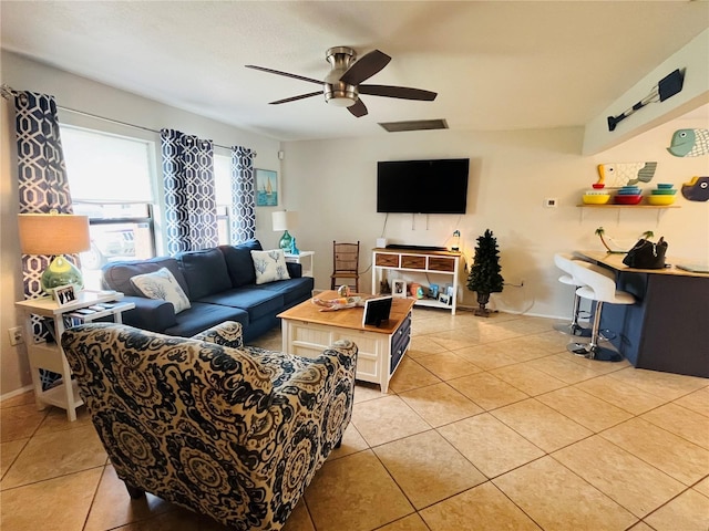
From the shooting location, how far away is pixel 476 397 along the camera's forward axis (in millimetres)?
2471

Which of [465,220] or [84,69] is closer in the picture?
[84,69]

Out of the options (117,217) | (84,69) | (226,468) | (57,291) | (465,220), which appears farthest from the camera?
(465,220)

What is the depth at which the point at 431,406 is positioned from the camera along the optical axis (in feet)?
7.72

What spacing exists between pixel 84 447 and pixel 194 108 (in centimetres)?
326

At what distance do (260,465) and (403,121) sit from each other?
155 inches

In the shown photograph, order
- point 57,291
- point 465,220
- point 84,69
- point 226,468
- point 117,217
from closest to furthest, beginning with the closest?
point 226,468 → point 57,291 → point 84,69 → point 117,217 → point 465,220

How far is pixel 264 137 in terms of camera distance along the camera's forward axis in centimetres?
502

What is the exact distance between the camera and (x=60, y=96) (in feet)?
8.51

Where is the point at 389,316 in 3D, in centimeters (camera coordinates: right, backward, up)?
(28, -266, -41)

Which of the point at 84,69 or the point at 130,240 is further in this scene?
the point at 130,240

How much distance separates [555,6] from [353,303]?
228 centimetres

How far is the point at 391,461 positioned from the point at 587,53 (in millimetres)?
2848

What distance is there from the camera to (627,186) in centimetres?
394

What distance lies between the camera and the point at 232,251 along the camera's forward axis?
3912 millimetres

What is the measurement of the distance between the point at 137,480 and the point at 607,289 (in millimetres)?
3551

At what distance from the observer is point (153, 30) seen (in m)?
1.99

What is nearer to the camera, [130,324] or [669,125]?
[130,324]

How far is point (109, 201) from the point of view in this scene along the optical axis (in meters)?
3.04

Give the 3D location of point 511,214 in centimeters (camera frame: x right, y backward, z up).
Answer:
(210, -445, 69)

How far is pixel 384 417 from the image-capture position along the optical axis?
2229 mm

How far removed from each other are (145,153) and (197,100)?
2.47ft

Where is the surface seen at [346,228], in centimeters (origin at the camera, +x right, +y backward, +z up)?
(-13, -527, 59)
